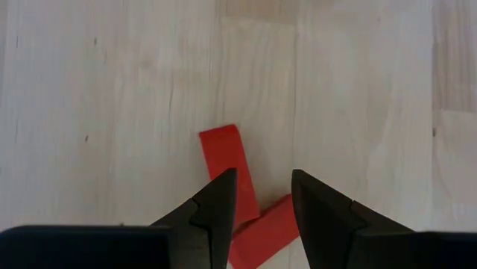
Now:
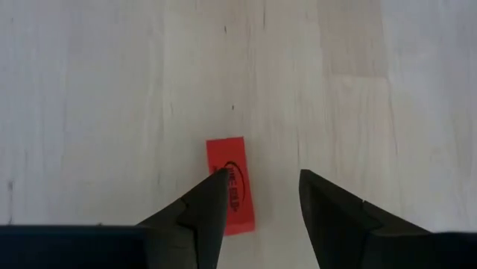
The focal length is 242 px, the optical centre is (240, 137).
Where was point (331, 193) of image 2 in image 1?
on the gripper
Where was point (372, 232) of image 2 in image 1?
on the gripper
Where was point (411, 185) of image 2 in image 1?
[306, 147]
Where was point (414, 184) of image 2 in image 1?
[310, 147]
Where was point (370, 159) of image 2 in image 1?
[261, 114]
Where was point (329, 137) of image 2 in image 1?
[213, 85]
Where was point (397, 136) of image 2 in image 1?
[298, 92]
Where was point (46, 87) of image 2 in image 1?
out of view
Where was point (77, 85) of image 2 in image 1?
out of view
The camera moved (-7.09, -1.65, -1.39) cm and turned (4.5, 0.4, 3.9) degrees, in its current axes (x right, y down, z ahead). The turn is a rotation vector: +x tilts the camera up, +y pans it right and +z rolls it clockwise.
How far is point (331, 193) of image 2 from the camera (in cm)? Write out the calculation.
Same point in image 1: it moves with the camera, so can't triangulate
Estimated depth ≈ 8.0 cm
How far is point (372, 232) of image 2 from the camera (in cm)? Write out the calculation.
Same point in image 1: it moves with the camera, so can't triangulate
Estimated depth ≈ 5.7 cm
